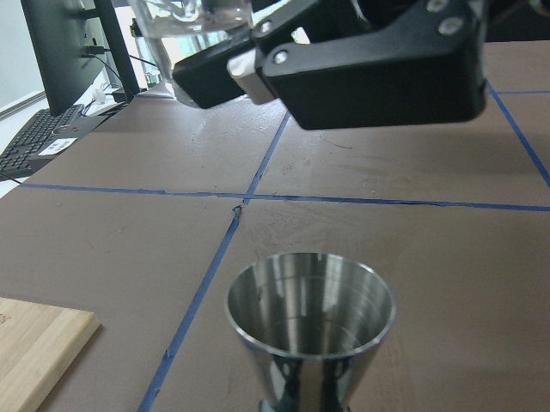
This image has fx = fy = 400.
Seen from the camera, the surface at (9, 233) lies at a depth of 55.0 cm.
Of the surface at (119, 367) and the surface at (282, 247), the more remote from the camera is the surface at (282, 247).
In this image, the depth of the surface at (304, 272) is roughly 21.3 cm.
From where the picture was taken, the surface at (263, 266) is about 21.1 cm away.
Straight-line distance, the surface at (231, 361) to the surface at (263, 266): 17.8 cm.
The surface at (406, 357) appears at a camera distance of 33.7 cm.
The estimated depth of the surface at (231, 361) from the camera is 35.1 cm.
